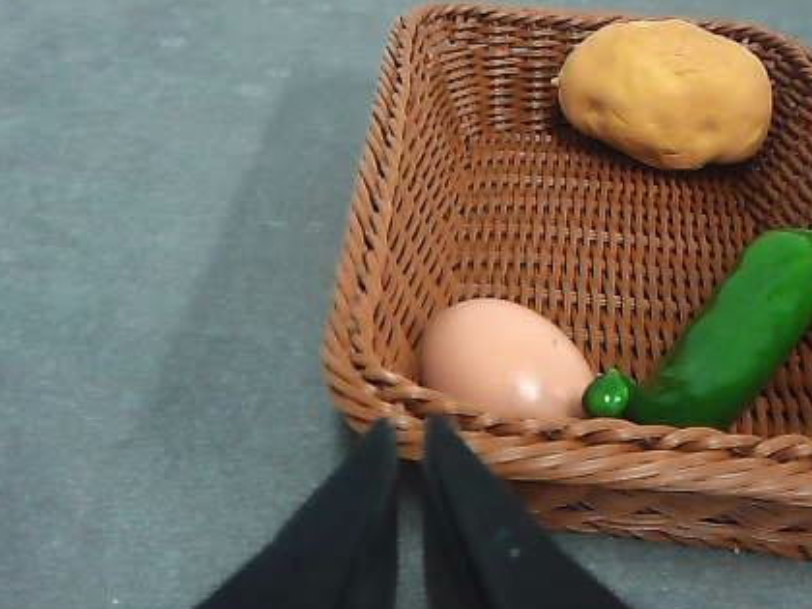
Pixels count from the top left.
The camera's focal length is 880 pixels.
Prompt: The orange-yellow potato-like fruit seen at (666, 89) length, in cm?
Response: approx. 9.1 centimetres

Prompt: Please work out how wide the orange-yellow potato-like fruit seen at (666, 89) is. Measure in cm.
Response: approx. 6.3 centimetres

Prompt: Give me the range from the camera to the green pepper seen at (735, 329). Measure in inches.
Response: approx. 10.7 inches

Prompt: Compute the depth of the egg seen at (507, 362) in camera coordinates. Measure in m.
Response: approx. 0.240 metres

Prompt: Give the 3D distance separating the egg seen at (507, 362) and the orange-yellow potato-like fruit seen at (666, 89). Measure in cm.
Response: approx. 18.0 centimetres

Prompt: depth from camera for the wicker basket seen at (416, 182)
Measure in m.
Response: approx. 0.317 metres

